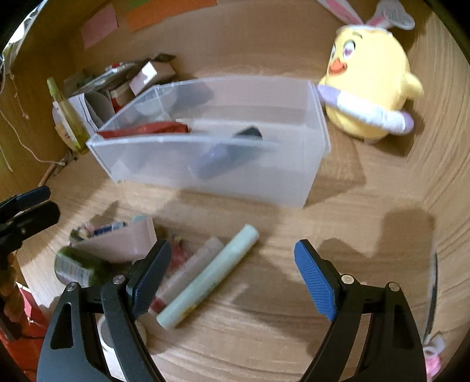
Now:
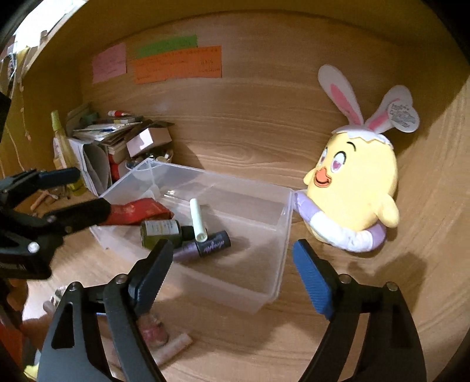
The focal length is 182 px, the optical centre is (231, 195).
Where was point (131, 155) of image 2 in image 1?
[136, 93]
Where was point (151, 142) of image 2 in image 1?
[155, 74]
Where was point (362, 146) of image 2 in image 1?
[368, 35]
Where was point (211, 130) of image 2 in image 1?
[215, 53]
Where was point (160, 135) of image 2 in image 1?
[163, 68]
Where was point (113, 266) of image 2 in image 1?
[126, 194]
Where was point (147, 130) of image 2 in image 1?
[149, 63]
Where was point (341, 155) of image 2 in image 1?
[350, 43]
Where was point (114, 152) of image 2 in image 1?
[117, 95]
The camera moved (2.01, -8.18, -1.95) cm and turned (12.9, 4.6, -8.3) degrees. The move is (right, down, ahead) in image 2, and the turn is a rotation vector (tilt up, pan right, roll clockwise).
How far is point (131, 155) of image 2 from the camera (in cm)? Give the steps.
Match in image 1: (136, 93)
Lens distortion: too large to triangulate
Estimated depth: about 33.5 cm
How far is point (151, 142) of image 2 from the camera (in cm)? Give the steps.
Match in image 1: (155, 74)
Lens distortion: too large to triangulate
Estimated depth: about 31.5 cm
